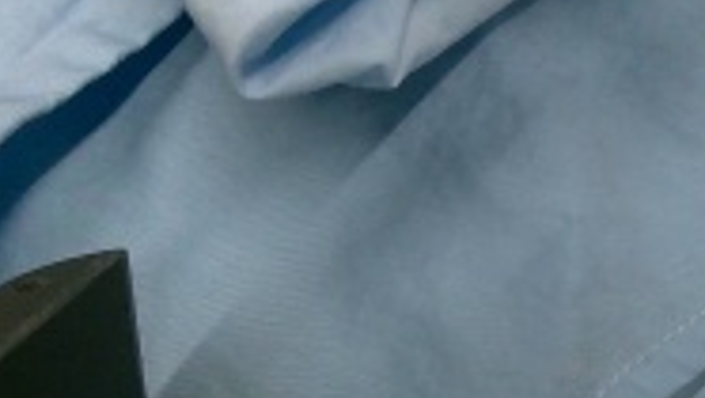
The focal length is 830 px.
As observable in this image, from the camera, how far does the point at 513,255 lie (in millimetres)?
102

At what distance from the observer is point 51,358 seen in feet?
0.233

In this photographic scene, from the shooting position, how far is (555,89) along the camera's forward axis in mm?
116

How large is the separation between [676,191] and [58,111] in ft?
0.258

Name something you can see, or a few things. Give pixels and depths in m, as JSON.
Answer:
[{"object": "cloth", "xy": [517, 339], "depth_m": 0.096}]

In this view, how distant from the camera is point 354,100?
11.6 cm

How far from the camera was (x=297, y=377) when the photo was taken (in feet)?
0.323

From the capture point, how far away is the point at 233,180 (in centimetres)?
11.3

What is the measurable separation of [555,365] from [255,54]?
48 mm

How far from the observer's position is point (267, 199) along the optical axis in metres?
0.111

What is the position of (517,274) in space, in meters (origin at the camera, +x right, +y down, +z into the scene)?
(0.021, 0.009, 0.101)

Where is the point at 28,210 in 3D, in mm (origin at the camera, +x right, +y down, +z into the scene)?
(-37, 1, 102)

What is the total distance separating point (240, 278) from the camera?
0.348 ft

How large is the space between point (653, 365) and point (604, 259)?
0.59 inches

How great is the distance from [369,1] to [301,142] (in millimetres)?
33
